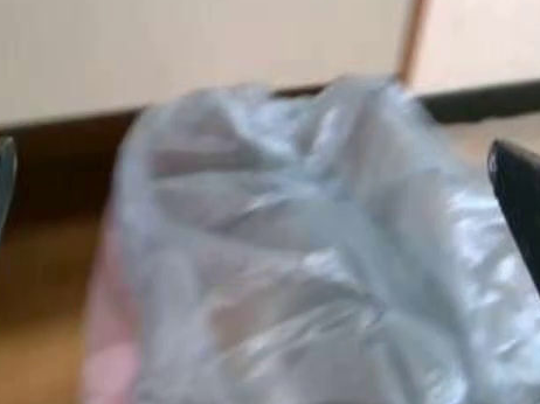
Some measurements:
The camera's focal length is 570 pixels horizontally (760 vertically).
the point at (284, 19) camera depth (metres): 0.369
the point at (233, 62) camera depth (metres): 0.368
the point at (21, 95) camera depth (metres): 0.315
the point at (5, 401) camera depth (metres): 0.447
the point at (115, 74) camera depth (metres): 0.335
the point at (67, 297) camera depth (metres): 0.524
